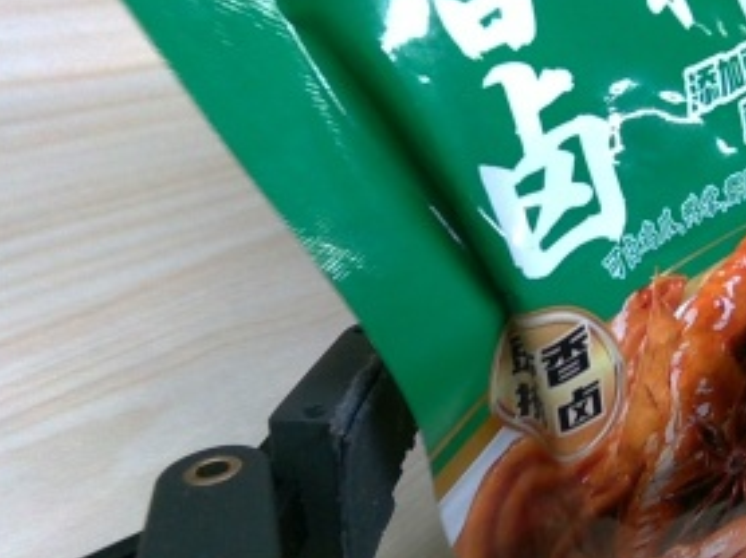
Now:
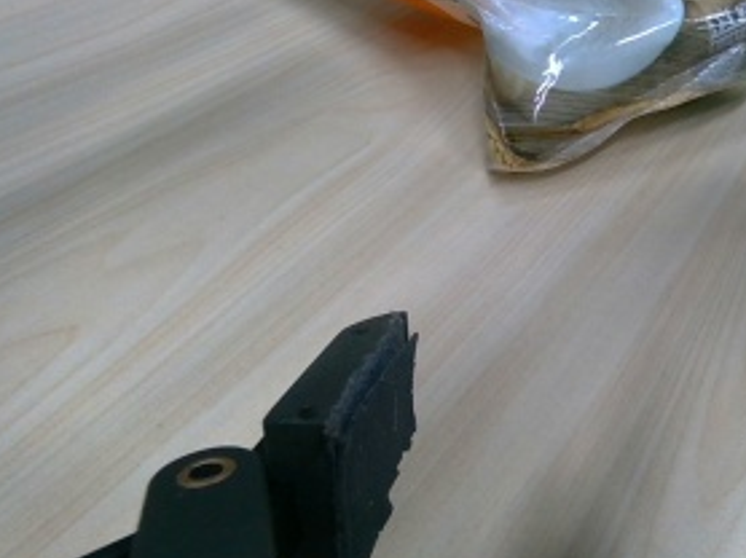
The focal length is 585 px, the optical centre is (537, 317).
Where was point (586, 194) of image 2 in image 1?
hidden
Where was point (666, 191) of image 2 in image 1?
out of view
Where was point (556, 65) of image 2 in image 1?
out of view
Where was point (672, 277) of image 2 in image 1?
out of view
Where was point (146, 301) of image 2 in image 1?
hidden
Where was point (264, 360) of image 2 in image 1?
out of view
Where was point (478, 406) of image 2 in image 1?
out of view
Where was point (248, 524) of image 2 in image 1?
on the gripper
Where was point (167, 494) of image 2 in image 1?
on the gripper
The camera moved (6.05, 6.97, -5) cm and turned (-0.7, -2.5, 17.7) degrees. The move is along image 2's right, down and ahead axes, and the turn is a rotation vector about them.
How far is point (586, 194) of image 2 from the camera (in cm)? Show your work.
Match in image 1: hidden, so can't triangulate
Depth by eye ≈ 21.4 cm
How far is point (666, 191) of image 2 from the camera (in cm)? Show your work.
Match in image 1: out of view, so can't triangulate
Depth by eye ≈ 22.0 cm
